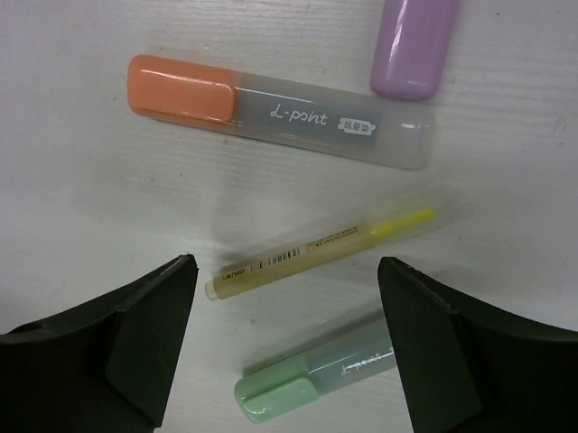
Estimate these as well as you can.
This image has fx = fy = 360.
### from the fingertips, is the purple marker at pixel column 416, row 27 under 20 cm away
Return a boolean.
true

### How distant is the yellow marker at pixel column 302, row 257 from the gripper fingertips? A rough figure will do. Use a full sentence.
The separation between the fingertips and the yellow marker at pixel column 302, row 257 measures 0.01 m.

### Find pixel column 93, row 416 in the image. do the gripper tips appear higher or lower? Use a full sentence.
The gripper tips are higher in the image.

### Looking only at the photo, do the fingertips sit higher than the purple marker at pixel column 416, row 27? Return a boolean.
False.

